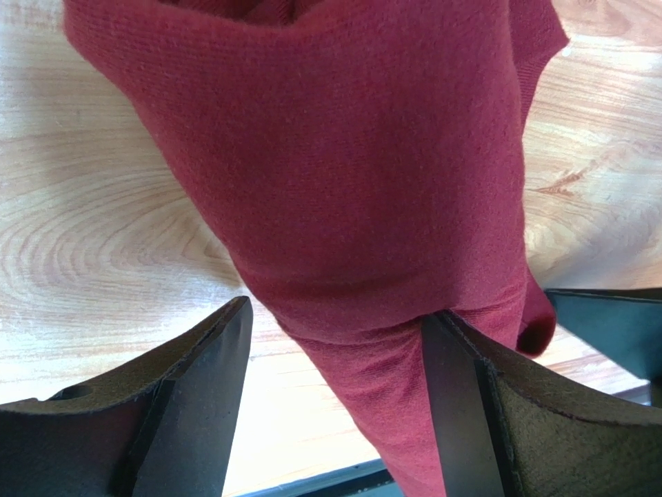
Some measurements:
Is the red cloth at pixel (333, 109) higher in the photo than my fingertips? Yes.
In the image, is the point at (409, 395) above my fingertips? No.
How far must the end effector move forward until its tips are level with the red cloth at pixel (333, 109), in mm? 8 millimeters from the fingertips.
